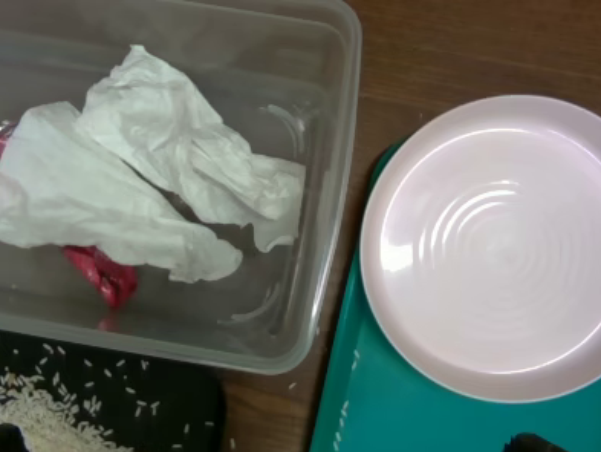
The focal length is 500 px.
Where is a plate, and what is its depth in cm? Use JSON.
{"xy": [519, 229], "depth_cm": 32.2}
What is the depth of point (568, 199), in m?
0.32
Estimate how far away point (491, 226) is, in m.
0.32
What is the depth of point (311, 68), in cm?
30.5
